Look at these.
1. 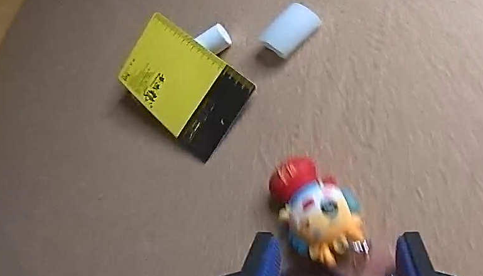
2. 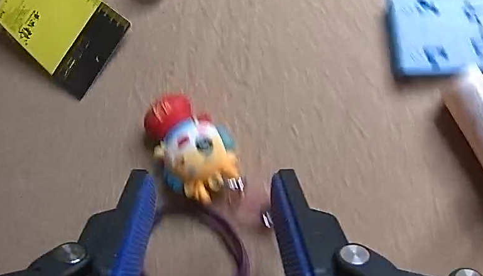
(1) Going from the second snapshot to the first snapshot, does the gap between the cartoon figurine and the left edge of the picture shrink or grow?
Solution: grow
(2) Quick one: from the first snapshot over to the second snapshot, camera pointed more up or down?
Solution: down
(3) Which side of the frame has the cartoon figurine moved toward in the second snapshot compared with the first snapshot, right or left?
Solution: left
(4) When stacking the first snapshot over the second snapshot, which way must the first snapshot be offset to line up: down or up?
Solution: up
